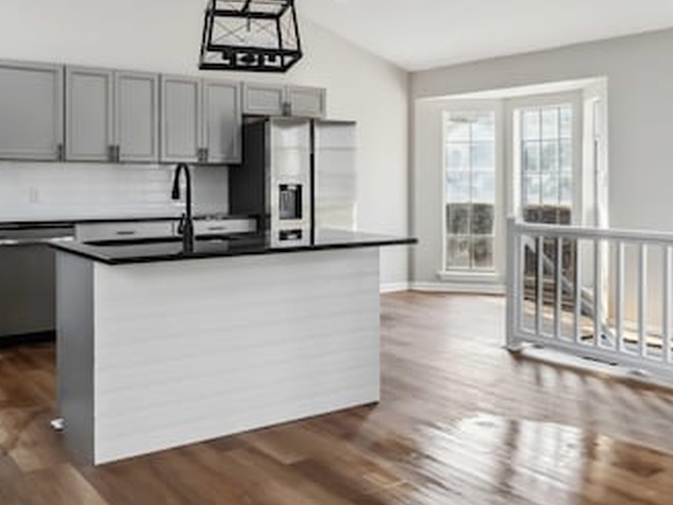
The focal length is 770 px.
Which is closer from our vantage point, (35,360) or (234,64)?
(234,64)

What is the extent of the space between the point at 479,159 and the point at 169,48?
341cm

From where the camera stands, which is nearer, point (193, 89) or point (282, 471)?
point (282, 471)

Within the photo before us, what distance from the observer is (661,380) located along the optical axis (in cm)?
440

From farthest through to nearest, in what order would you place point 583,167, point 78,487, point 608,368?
point 583,167 → point 608,368 → point 78,487

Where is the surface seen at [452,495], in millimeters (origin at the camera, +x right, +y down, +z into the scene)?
(446, 924, 2914)

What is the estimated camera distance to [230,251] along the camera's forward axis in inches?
140

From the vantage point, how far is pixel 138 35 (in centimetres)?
675

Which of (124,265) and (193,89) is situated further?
(193,89)

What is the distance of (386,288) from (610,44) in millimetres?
3558

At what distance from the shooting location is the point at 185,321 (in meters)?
3.60

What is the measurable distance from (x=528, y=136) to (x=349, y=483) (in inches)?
220

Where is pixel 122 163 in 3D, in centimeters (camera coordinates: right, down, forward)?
(-175, -74, 650)

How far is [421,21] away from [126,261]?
4.64 meters

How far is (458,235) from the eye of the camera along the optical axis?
8.43m

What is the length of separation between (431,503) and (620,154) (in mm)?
4186

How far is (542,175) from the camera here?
303 inches

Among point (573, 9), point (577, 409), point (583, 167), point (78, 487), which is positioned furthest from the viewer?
point (583, 167)

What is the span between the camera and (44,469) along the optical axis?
3.37m

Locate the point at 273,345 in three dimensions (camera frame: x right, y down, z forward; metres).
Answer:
(-0.30, 0.46, 3.88)

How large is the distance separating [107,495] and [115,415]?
451 millimetres

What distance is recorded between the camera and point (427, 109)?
27.7 ft

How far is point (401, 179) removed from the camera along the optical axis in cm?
855
